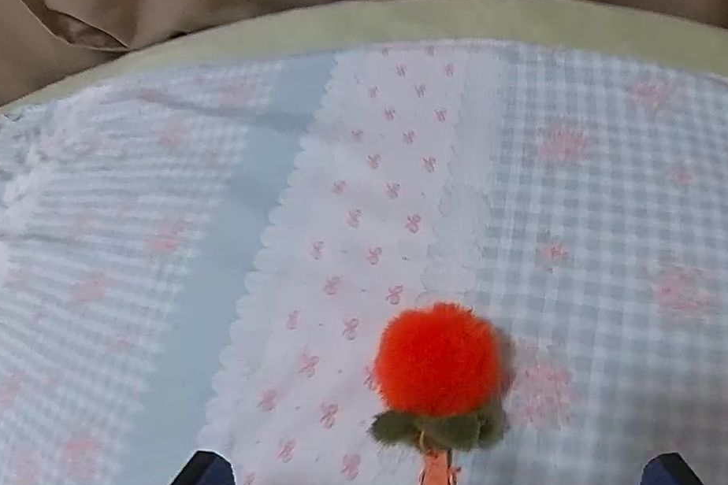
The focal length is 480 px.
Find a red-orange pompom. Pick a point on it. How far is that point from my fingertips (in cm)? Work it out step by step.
Where the fingertips would meet: pixel (435, 448), depth ≈ 12.9 cm
Red-orange pompom: pixel (439, 356), depth ≈ 25.1 cm
Ahead = object depth - fingertip depth = 25.1 - 12.9 = 12.2 cm
Right of the fingertips ≈ 0.3 cm
Down from the fingertips ≈ -1.5 cm
Total distance = √(ahead² + right² + down²) = √(12.2² + 0.3² + (-1.5)²) = 12.3 cm
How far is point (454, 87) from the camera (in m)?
0.411
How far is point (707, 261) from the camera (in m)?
0.302
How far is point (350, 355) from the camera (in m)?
0.317
